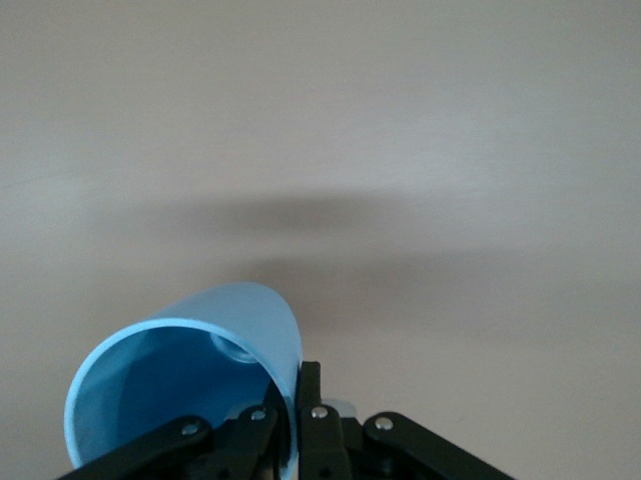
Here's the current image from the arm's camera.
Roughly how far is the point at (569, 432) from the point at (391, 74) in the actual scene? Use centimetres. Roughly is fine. approx. 33 centimeters
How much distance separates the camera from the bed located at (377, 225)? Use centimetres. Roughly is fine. not in view
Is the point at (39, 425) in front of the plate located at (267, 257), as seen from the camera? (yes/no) no plate visible
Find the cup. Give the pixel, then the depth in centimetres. (191, 379), 20 centimeters
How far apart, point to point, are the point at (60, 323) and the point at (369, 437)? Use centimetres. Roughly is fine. approx. 36 centimeters
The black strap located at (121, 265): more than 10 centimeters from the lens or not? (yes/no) not visible
